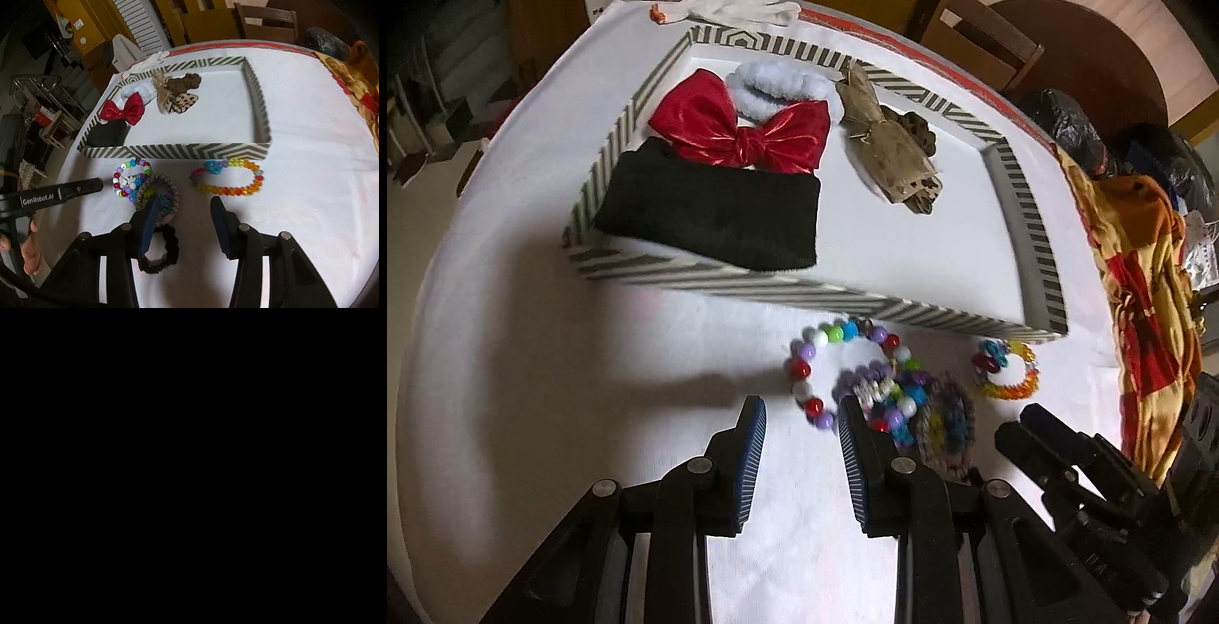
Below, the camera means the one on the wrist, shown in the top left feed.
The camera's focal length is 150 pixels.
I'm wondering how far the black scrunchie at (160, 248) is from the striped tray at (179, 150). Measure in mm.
117 millimetres.
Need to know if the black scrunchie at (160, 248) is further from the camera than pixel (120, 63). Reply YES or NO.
NO.
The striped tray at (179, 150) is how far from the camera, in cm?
16.9 centimetres.
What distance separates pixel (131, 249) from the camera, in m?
0.063 metres.
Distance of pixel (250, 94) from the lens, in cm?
20.8 centimetres.
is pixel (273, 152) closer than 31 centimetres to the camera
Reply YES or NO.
YES.
